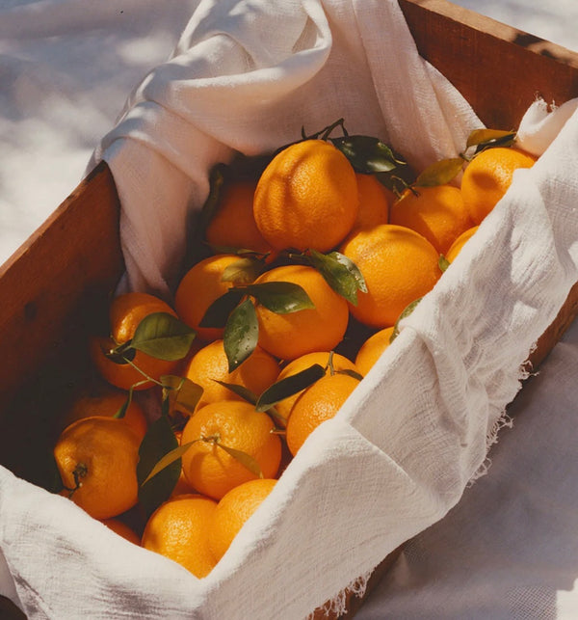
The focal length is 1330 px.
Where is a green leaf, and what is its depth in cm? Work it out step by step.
Pixel: (148, 462)
Edges: (149, 515), (162, 416)
Size in pixels = √((162 - 149)² + (515 - 416)²) = 100 px
Actual size ≈ 6.7 cm
Depth = focal length × actual size / size in pixels = 1330 × 6.7 / 100 = 89.1 cm
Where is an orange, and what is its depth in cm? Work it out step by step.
Pixel: (306, 197)
Edges: (281, 249), (331, 144)
Size in pixels = √((331 - 281)² + (249 - 144)²) = 116 px
Actual size ≈ 8.3 cm
Depth = focal length × actual size / size in pixels = 1330 × 8.3 / 116 = 95.2 cm
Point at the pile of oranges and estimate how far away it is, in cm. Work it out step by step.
Pixel: (262, 336)
Edges: (96, 518), (486, 132)
Size in pixels = √((486 - 96)² + (518 - 132)²) = 549 px
Actual size ≈ 38.4 cm
Depth = focal length × actual size / size in pixels = 1330 × 38.4 / 549 = 93.0 cm
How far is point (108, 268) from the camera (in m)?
0.994
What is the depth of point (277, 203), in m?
0.945
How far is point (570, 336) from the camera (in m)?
1.105
